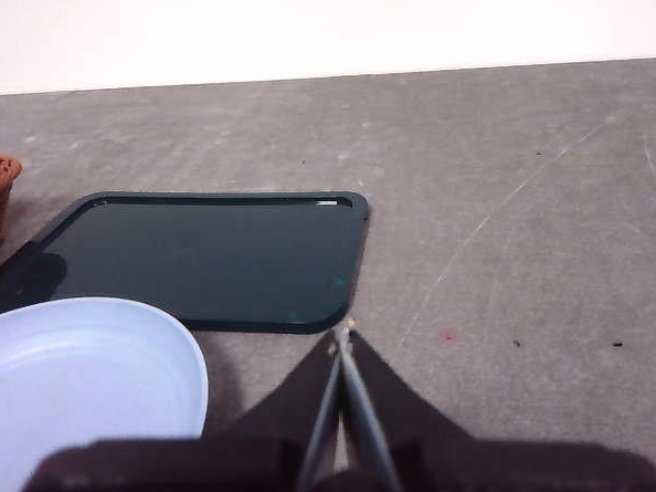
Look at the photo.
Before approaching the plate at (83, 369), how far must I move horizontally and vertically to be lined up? 153 millimetres to the left and 104 millimetres down, then it's aligned.
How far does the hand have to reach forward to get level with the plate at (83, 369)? Approximately 146 millimetres.
